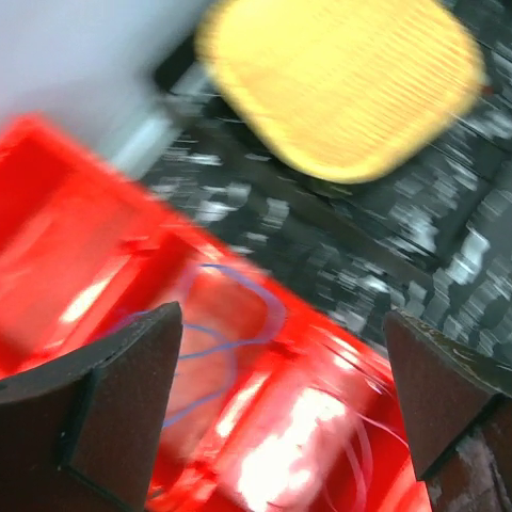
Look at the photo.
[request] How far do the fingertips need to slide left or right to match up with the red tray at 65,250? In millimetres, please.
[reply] 185 mm to the left
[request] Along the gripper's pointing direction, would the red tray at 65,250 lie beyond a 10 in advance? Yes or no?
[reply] No
